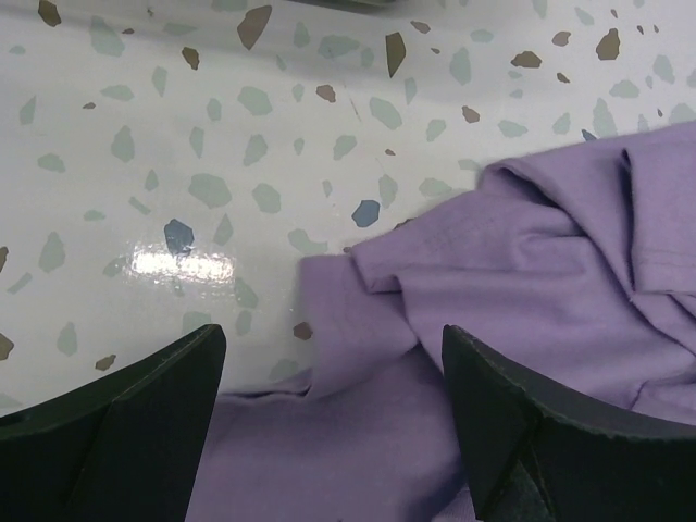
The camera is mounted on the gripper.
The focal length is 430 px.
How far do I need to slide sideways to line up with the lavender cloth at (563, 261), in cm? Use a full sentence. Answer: Measured sideways from the fingers, the position of the lavender cloth at (563, 261) is 11.4 cm to the right.
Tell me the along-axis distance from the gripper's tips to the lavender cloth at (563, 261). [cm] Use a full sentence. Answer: The lavender cloth at (563, 261) lies ahead of the gripper tips, along the gripper axis, by 6.2 cm.
